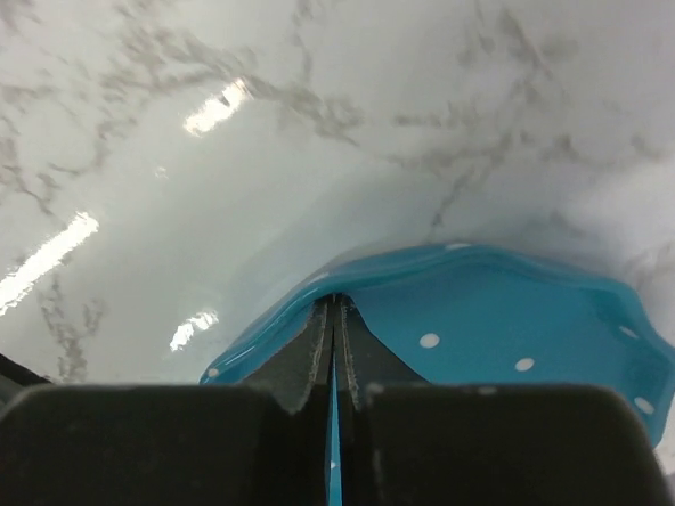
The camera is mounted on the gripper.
Question: what depth is the plate seen at 526,326 at
Use mm.
Answer: 175mm

Question: Is point 599,99 less than 200mm away from where the picture was taken? Answer yes or no.
Answer: yes

Question: Please determine whether point 315,19 is closer to the camera than point 354,161. Answer yes or no.
Answer: yes

Question: hey which is further back, point 371,130 or point 100,278
Answer: point 100,278

Question: What's the spatial distance between the plate seen at 526,326 and point 599,99? Use mm.
Answer: 87mm

Question: What depth does the camera see point 572,318 at? Use mm.
Answer: 175mm

